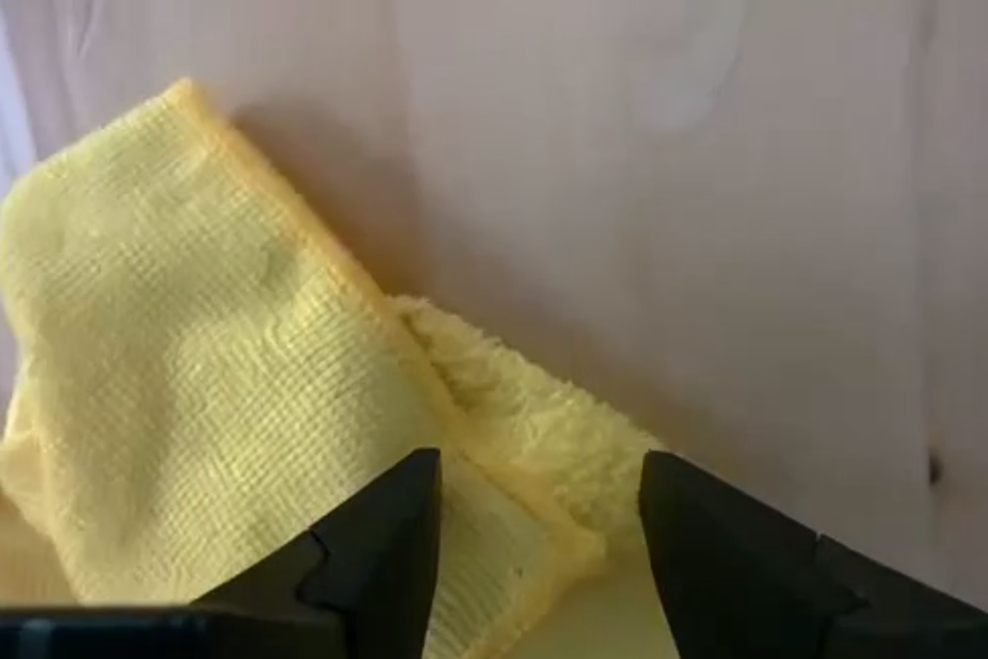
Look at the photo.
[request] In this wrist-cam shot, is the yellow towel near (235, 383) right of the fingers? Reply YES or NO.
[reply] NO
[request] quick one: wrist camera frame, up or down for the fingers to point at the yellow towel
[reply] up
[request] How far ahead, along the approach direction, is the yellow towel from the gripper fingers?
[reply] ~1.3 cm
